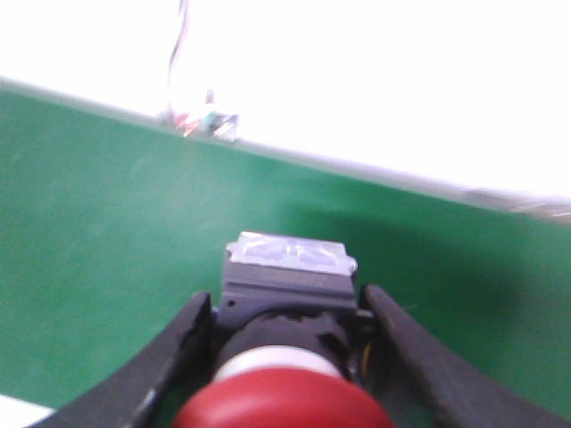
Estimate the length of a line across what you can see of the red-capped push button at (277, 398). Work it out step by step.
Physical size ~ 2.9 cm
Edges: (192, 398), (371, 398)
Apparent size = 371 - 192 = 179 px
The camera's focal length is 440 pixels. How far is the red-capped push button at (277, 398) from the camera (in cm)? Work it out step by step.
Depth = focal length * physical size / apparent size = 440 * 2.9 / 179 = 7.1 cm
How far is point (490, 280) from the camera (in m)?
0.190
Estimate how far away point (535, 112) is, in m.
0.239
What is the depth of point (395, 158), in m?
0.247
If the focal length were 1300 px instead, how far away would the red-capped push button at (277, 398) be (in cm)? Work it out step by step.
Depth = focal length * physical size / apparent size = 1300 * 2.9 / 179 = 21.1 cm
